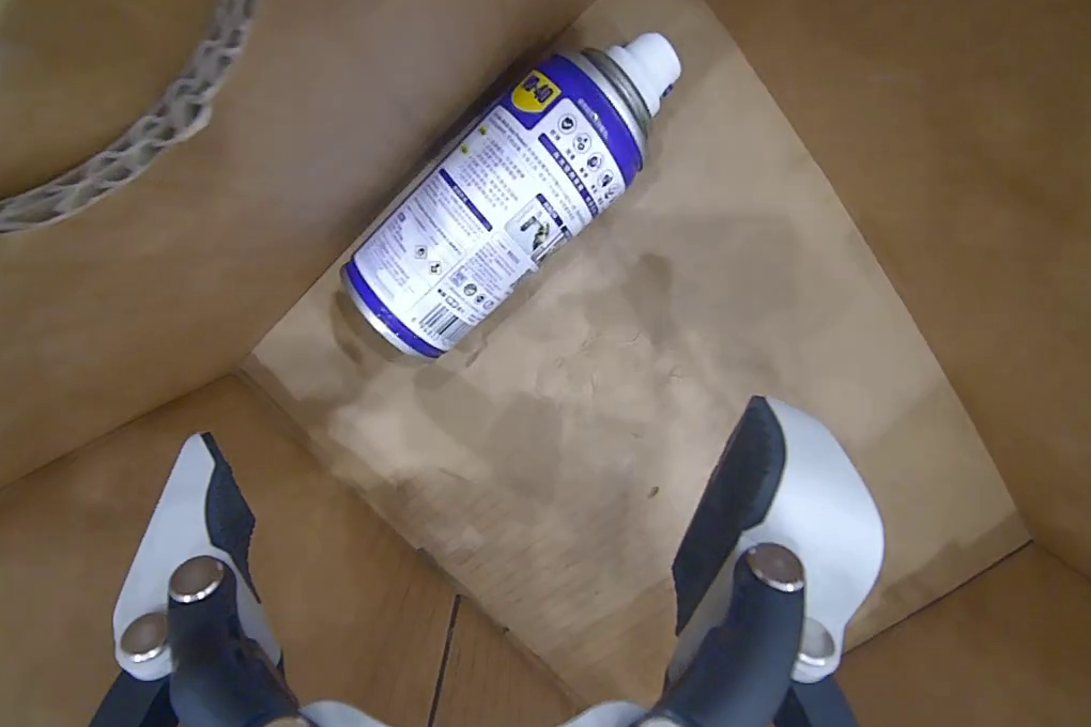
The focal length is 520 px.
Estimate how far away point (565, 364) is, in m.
0.204
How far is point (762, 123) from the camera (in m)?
0.174
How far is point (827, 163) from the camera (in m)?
0.172
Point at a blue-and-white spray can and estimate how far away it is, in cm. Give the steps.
Location: (501, 199)
Edge pixels: (370, 327), (667, 38)
Size in pixels = √((667 − 370)² + (327 − 38)²) = 414 px
True size ≈ 12.6 cm
Depth = focal length × true size ÷ size in pixels = 520 × 12.6 ÷ 414 = 15.8 cm
